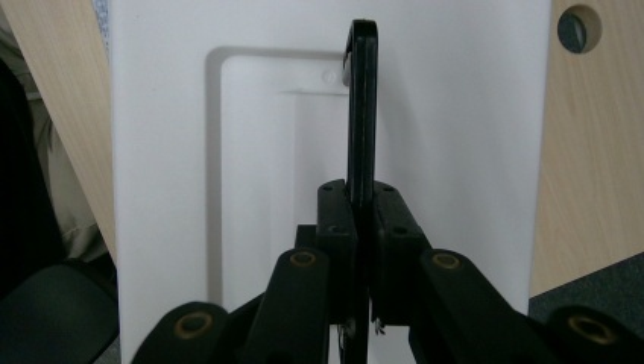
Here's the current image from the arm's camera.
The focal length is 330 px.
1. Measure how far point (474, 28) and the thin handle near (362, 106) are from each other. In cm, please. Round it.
8 cm
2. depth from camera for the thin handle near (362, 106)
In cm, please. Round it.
8 cm
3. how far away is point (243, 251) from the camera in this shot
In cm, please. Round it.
13 cm
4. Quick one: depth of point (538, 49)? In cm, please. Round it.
13 cm
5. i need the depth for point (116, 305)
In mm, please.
294 mm
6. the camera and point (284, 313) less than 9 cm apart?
yes
